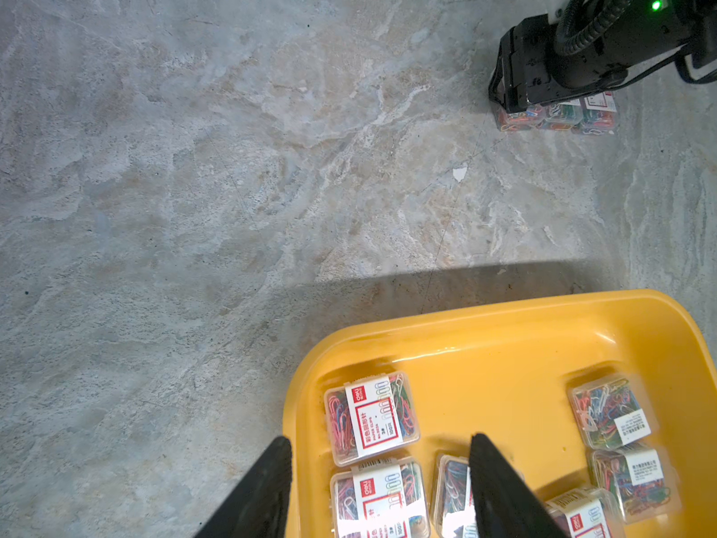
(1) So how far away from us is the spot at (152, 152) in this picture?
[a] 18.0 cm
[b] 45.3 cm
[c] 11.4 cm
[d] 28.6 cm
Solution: [d] 28.6 cm
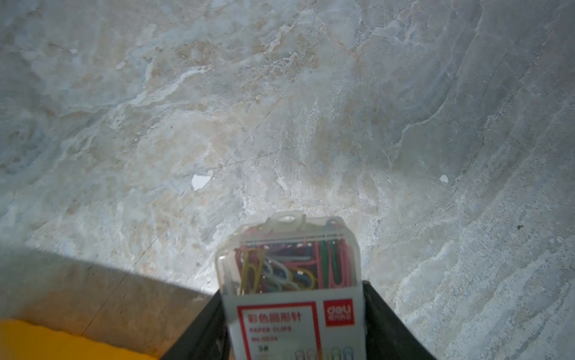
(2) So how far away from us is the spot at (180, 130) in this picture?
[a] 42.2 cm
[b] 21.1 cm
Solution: [b] 21.1 cm
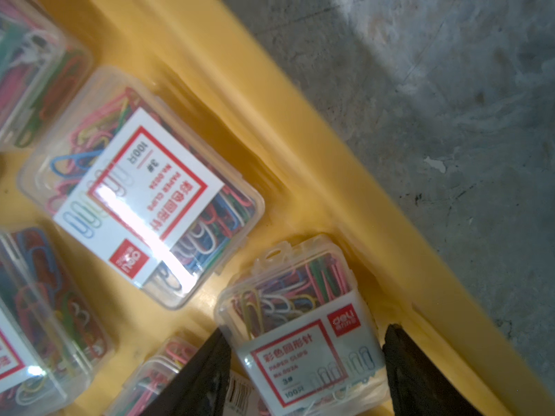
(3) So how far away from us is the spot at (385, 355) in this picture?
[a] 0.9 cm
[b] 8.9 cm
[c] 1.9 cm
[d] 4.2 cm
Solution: [b] 8.9 cm
